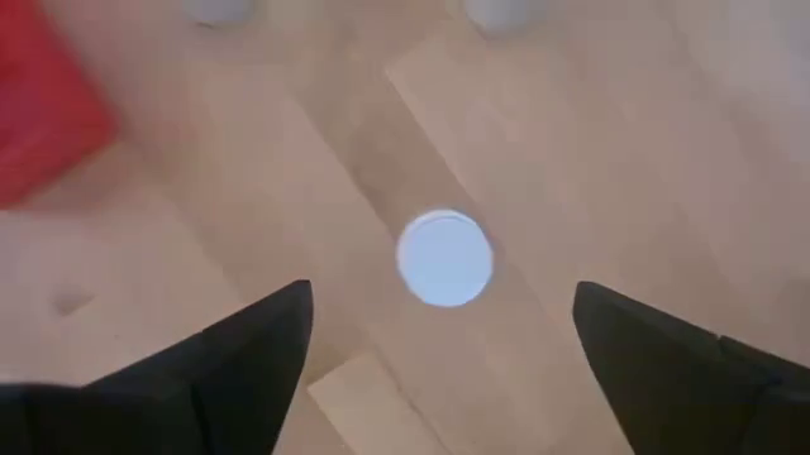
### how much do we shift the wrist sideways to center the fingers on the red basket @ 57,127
left: 0.174 metres

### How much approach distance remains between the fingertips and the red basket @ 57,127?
about 0.100 metres

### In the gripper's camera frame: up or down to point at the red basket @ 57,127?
up

